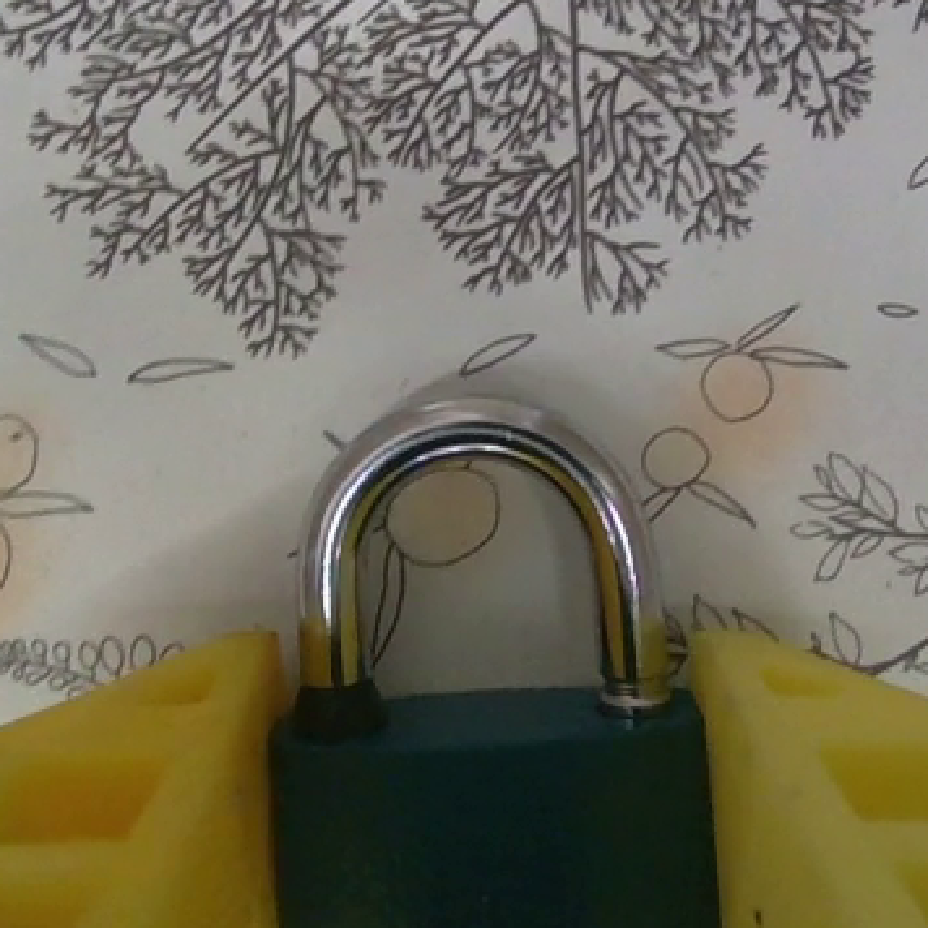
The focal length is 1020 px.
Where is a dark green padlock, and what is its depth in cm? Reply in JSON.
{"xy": [504, 812], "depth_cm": 8.3}
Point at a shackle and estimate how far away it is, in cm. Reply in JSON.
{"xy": [418, 439], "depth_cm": 9.1}
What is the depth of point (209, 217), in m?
0.10
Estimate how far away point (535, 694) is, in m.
0.09
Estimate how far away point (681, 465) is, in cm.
9.7
